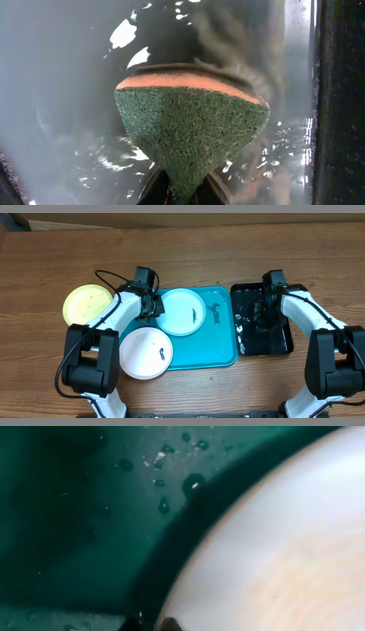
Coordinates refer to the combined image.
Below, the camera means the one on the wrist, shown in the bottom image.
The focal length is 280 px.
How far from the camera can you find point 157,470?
0.094 m

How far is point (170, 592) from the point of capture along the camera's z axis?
0.350 ft

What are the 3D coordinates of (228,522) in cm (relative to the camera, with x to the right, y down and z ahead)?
(1.6, -0.2, 10.6)

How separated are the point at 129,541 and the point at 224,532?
0.116ft

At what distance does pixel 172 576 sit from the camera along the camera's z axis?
0.105 meters

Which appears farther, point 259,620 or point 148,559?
point 259,620

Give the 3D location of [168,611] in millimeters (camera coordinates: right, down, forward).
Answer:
(-6, 31, 107)

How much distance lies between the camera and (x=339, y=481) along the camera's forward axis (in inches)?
4.54

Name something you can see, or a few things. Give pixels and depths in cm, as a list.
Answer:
- wet tray [2,503]: 8.3 cm

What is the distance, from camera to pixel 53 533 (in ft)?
0.292

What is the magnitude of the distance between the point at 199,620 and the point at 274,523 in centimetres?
4.8

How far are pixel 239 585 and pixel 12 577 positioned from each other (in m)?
0.084

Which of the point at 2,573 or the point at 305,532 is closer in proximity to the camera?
the point at 2,573

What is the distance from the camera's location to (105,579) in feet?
0.320

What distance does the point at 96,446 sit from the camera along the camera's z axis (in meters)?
0.087

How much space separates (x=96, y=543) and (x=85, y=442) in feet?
0.107

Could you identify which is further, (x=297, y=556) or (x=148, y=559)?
(x=297, y=556)

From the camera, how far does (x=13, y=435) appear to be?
80mm
